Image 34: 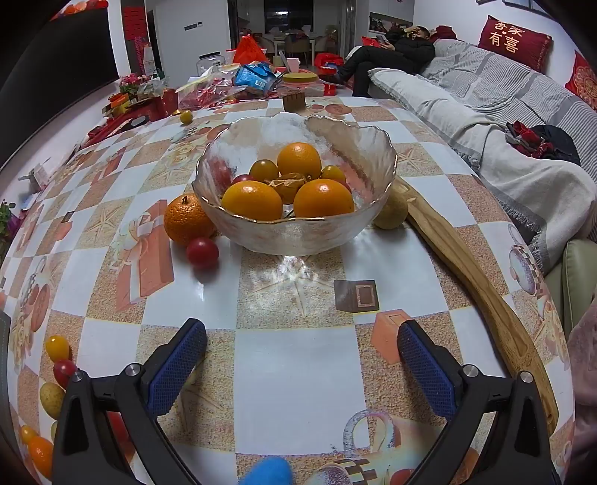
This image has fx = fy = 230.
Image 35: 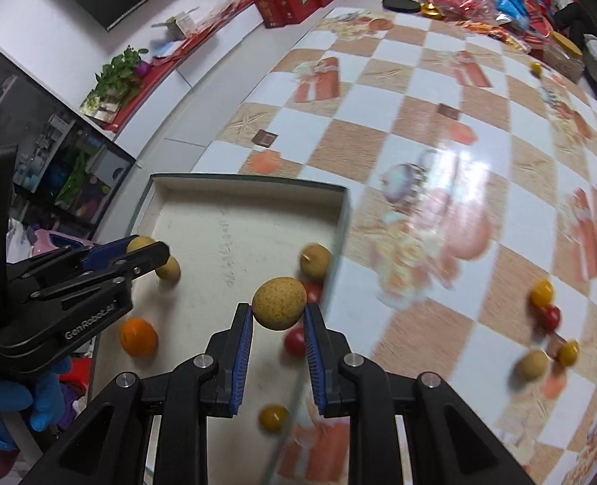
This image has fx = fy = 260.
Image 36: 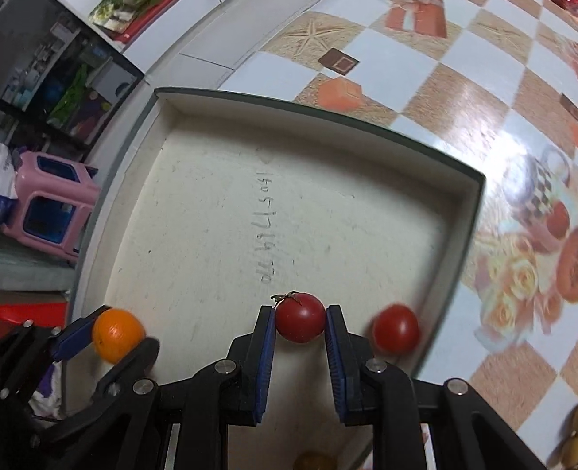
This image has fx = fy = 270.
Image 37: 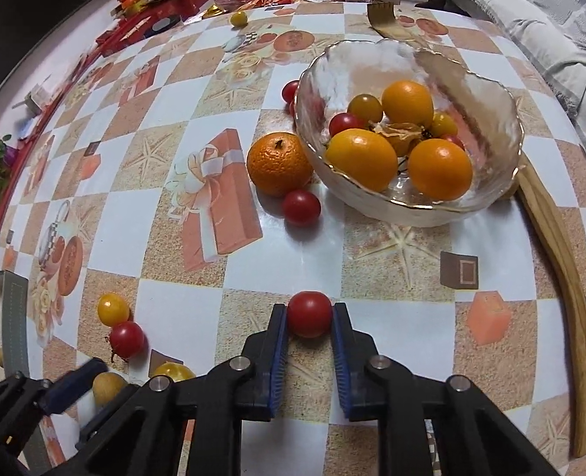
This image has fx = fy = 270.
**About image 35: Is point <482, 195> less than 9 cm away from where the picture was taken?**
No

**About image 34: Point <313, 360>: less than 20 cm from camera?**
Yes

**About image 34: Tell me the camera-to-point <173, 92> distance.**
I'd estimate 189.3 cm.

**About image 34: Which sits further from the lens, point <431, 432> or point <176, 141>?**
Point <176, 141>, it's more distant.

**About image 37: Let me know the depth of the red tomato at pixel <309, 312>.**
Estimated at 11.2 cm.

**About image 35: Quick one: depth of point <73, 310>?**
I'd estimate 8.3 cm.

